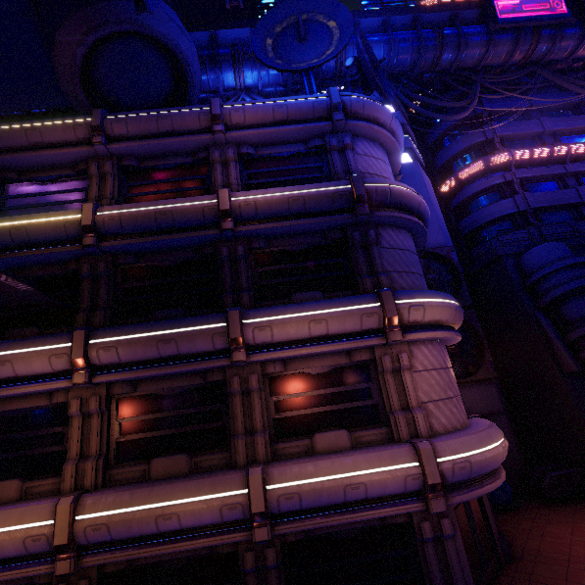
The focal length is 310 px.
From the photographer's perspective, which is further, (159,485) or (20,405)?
(20,405)

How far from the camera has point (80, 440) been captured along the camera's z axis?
9.43 meters

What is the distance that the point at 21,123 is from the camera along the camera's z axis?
1240 centimetres

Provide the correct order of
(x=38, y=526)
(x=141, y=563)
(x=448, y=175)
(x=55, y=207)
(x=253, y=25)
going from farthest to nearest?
(x=448, y=175) > (x=253, y=25) > (x=55, y=207) > (x=141, y=563) > (x=38, y=526)

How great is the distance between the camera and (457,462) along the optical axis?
8929mm

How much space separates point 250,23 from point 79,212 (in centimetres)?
2250

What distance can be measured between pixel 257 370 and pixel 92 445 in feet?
17.8

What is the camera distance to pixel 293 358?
10681 millimetres

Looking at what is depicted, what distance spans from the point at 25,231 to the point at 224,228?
700 centimetres

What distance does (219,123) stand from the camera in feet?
42.0

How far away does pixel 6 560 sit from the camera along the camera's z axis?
26.4 feet

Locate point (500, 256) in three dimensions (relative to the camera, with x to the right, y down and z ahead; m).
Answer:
(12.68, -2.21, 19.56)

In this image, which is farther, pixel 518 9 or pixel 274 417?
pixel 518 9

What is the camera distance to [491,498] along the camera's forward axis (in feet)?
52.4

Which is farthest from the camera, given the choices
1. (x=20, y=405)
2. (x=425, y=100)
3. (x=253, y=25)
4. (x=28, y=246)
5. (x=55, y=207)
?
(x=425, y=100)

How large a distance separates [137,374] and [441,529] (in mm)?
9967

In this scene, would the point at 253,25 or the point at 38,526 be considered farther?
the point at 253,25

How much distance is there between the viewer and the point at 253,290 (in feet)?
38.0

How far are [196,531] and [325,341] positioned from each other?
6427mm

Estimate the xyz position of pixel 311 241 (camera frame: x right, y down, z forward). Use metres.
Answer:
(0.71, -1.99, 12.32)

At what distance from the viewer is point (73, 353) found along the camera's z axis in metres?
9.35

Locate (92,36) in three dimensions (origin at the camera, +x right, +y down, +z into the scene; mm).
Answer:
(-7313, -9340, 11300)

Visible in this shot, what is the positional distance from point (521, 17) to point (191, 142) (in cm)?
2952
